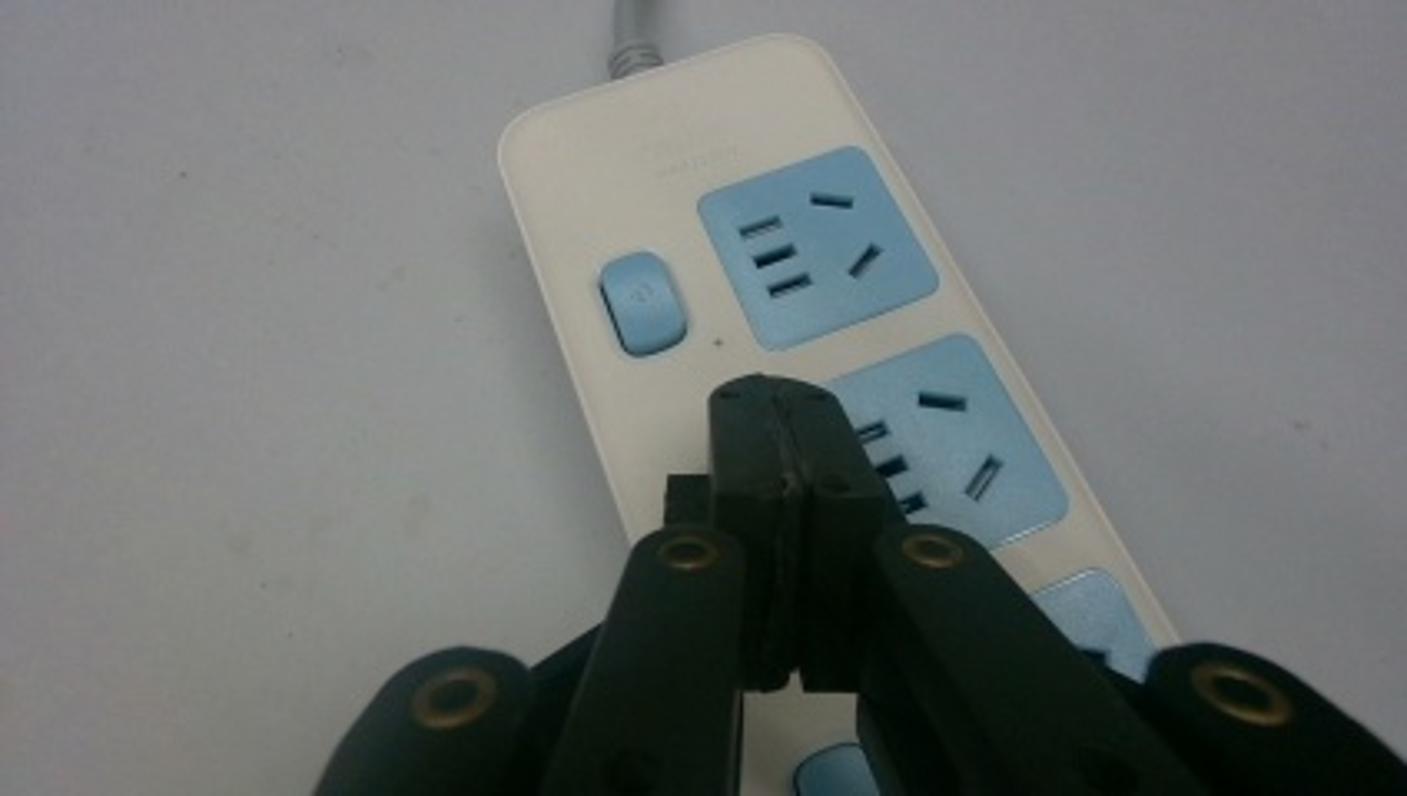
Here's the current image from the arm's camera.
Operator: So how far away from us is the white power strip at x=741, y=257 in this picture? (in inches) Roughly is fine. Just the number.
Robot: 5
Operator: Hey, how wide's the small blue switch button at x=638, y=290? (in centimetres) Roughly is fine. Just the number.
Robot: 1
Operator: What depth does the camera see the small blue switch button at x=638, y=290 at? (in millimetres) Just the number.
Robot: 123
